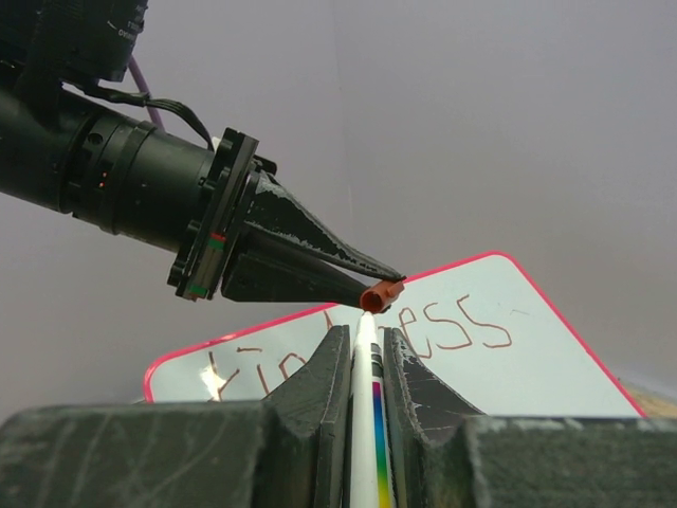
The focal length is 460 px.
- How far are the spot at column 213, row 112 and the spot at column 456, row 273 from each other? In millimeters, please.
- 455 mm
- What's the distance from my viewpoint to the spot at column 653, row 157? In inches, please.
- 19.4 in
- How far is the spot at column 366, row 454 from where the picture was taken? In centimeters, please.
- 9.2 cm
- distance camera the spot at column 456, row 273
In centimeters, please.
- 51.7 cm
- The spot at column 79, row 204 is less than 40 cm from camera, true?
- yes
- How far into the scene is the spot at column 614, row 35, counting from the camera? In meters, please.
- 0.488 m
